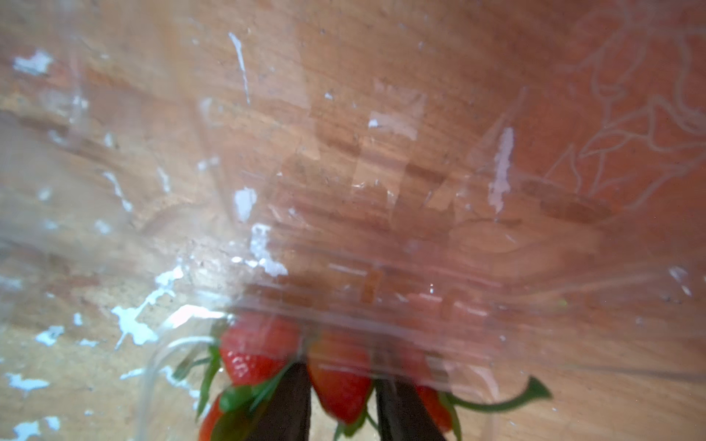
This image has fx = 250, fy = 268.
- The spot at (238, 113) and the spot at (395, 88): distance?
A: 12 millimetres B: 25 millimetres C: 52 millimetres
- C
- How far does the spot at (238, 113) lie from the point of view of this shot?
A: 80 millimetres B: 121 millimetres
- A
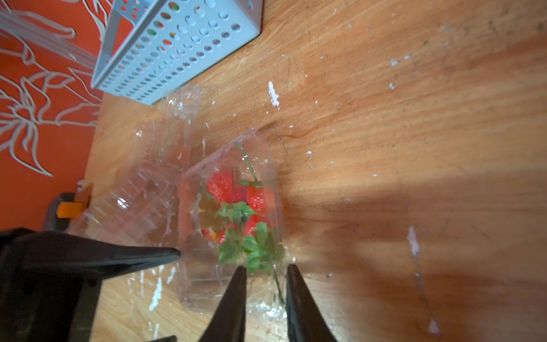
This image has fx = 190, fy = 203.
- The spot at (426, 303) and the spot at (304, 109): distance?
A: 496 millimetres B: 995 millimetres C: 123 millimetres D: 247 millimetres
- C
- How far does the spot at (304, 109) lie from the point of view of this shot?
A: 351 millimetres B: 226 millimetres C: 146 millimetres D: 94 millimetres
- C
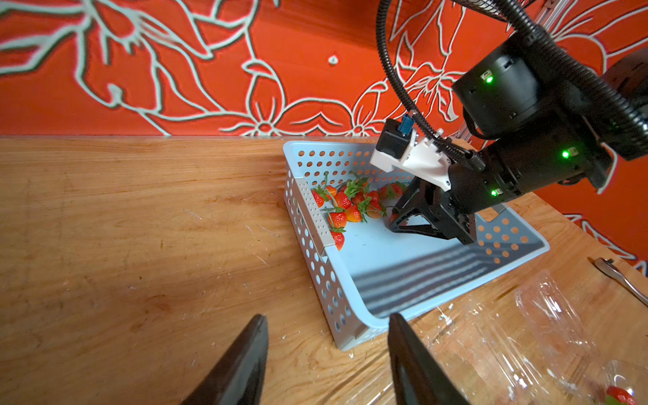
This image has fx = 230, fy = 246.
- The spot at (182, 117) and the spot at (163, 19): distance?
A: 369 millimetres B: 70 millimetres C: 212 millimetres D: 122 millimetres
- D
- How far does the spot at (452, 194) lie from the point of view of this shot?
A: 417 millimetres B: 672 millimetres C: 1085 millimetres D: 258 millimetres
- D
